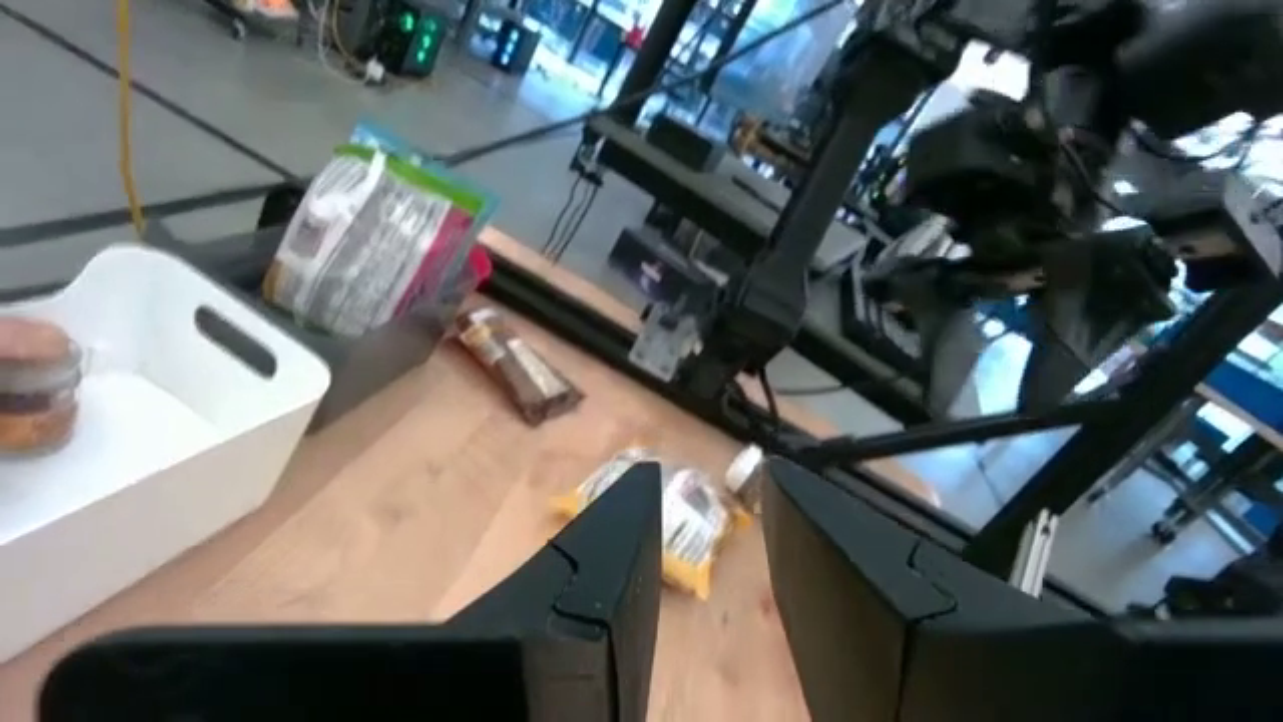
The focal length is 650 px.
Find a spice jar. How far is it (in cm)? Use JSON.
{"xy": [37, 347], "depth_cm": 28.3}
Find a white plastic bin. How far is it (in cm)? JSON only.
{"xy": [167, 468], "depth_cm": 24.5}
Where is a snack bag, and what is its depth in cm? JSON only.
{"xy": [702, 518], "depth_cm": 46.4}
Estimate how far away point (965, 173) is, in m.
0.297
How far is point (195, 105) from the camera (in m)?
2.616
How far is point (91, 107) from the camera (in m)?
2.245
